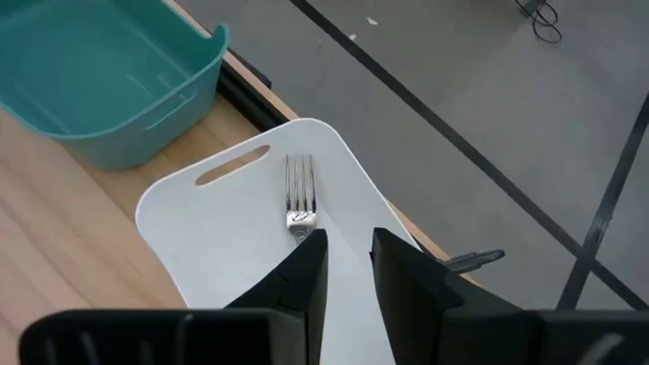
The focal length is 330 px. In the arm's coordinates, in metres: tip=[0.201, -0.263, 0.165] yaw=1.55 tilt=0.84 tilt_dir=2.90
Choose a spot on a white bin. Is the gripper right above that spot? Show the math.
White bin: at (214, 233)
Spot straight below the gripper: (285, 299)
Error right in the image ~ -0.058 m
Error up in the image ~ 0.046 m
Image right, in the arm's axes = (cos(yaw), sin(yaw)) = (cos(1.55), sin(1.55)) = (0.021, 1.000)
Image up, in the arm's axes = (-sin(yaw), cos(yaw)) = (-1.000, 0.021)
Move = error right * image right + error up * image up = -0.058 * (0.021, 1.000) + 0.046 * (-1.000, 0.021) = (-0.047, -0.057) m
Target = tip + move = (0.201, -0.263) + (-0.047, -0.057) = (0.154, -0.320) m
Distance to move = sqrt((-0.047)**2 + (-0.057)**2) = 0.074 m
Lined up (within 0.02 m)? 0.074 >= 0.02, so no
